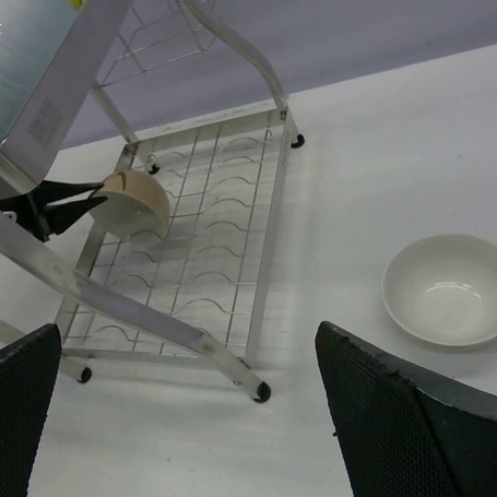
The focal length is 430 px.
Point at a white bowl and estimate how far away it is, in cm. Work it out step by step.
Position in the image: (453, 288)
Opposite edges: (450, 346), (458, 233)
Size in the image = √((458 − 450)² + (346 − 233)²) = 113 px
Actual size ≈ 10.8 cm
Distance from the camera = focal length × actual size ÷ size in the image = 430 × 10.8 ÷ 113 = 41.1 cm
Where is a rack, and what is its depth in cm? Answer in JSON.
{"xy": [197, 158], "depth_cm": 72.0}
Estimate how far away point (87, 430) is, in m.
0.55
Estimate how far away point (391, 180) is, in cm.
53.7
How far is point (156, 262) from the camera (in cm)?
63.8
